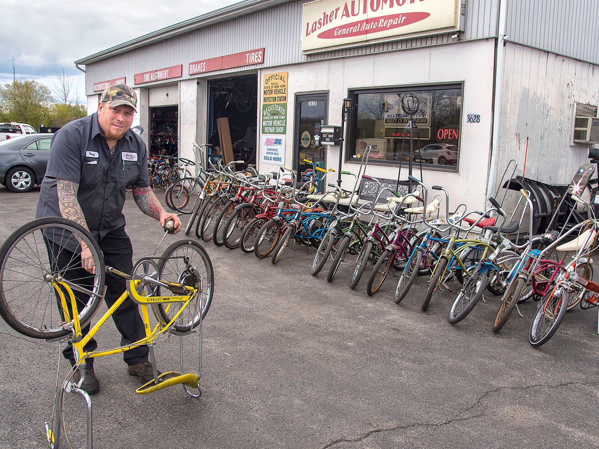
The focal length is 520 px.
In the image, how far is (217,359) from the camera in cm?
410

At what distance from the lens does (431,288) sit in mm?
5409

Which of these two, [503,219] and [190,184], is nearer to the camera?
[503,219]

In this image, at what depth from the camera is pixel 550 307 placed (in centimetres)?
477

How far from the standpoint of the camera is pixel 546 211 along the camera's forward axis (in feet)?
26.8

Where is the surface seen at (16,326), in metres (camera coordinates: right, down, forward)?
(-1.33, 0.48, 2.46)

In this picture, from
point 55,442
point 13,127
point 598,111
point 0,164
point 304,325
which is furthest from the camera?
point 13,127

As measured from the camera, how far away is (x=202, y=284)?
12.2 feet

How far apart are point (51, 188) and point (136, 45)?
55.9ft

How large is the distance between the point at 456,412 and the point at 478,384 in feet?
1.78

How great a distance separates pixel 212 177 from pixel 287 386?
616 centimetres

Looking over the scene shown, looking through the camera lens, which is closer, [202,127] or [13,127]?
[202,127]

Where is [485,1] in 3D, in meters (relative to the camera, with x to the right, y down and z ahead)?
(2.87, -3.43, 8.04)

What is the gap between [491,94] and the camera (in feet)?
26.5

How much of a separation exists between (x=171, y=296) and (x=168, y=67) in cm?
1517

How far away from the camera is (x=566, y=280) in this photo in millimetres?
4653

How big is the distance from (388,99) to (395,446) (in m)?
7.79

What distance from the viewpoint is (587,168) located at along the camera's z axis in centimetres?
687

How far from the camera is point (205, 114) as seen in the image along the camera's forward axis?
619 inches

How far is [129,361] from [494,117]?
6628 mm

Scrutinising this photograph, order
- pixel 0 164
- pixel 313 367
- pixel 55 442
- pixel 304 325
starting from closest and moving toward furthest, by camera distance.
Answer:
pixel 55 442, pixel 313 367, pixel 304 325, pixel 0 164

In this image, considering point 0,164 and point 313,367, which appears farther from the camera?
point 0,164

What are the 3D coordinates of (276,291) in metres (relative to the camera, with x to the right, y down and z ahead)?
(-0.26, 0.78, 6.05)
